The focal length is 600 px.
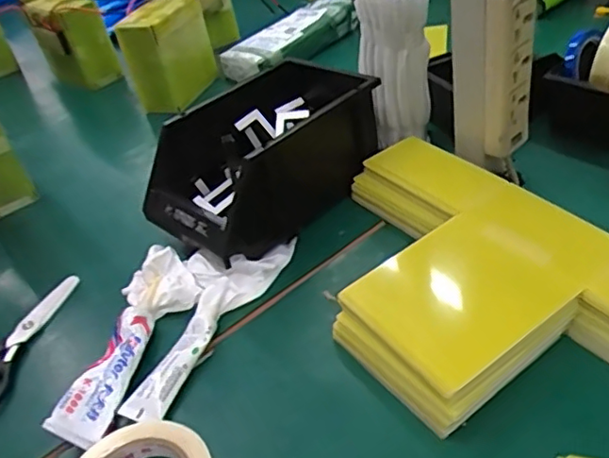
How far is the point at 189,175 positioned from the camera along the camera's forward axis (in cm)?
67.5

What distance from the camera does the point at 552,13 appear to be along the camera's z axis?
103.6cm

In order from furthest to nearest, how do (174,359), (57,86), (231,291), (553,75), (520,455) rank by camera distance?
(57,86)
(553,75)
(231,291)
(174,359)
(520,455)

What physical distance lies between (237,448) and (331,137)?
1.061 ft

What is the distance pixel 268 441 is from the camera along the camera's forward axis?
476 millimetres

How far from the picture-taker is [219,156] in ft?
2.244

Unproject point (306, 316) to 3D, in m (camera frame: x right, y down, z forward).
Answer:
(0.002, 0.082, 0.569)

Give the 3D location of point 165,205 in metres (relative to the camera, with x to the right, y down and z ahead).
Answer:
(-0.147, -0.025, 0.643)

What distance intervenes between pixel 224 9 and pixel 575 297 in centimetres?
83.4

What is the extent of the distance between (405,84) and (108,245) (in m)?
0.390

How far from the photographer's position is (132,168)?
83.8 centimetres

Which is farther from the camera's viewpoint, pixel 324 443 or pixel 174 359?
pixel 174 359

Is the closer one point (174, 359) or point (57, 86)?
point (174, 359)

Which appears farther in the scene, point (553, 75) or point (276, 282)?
point (553, 75)

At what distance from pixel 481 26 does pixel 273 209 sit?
0.271 m

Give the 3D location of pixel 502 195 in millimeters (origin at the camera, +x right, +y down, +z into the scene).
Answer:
(191, -33, 578)

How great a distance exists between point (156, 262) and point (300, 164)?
0.175 m

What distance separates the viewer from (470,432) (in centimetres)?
45.8

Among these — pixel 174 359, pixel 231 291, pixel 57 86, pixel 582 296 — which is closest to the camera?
pixel 582 296

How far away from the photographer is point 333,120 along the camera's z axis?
2.056ft

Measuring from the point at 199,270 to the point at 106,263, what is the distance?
0.147 meters

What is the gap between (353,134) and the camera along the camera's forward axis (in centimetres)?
65.5

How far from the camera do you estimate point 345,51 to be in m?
1.084
